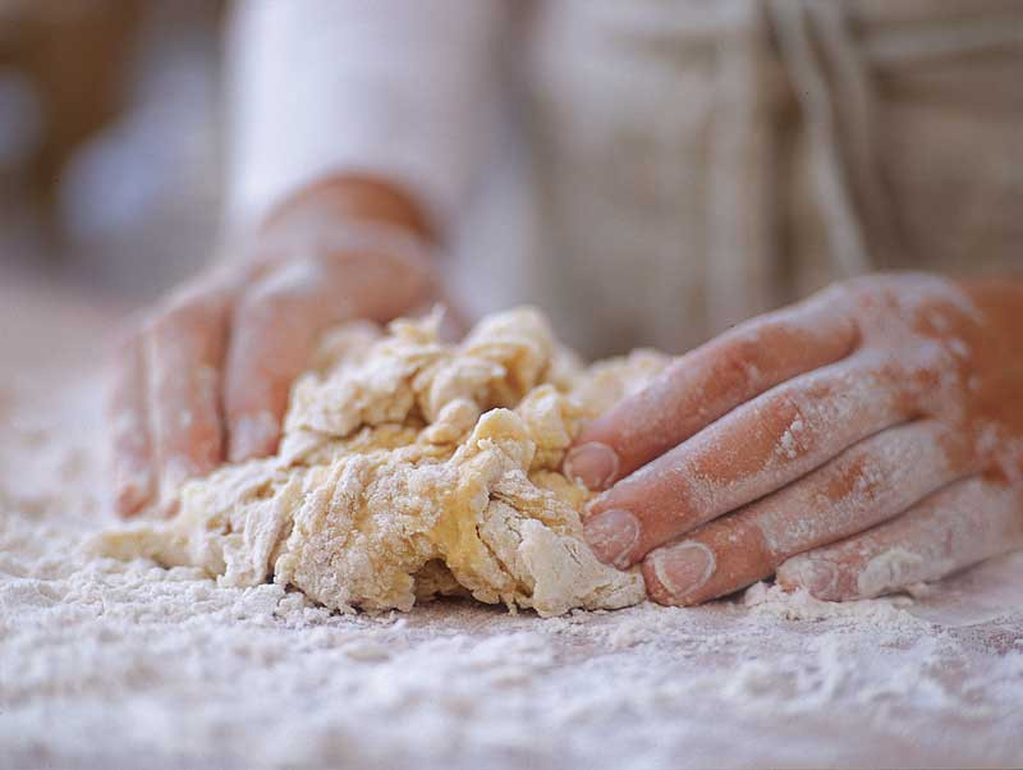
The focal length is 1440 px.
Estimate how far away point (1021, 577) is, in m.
0.396
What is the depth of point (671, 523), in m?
0.370
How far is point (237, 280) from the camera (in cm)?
48.2
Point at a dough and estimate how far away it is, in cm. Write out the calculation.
Location: (414, 477)
Endpoints: (100, 546), (664, 362)
Size in pixels = √((664 - 100)² + (546 - 362)²) = 593 px
Actual size ≈ 15.5 cm
Distance from the camera = focal length × actual size / size in pixels = 1440 × 15.5 / 593 = 37.6 cm
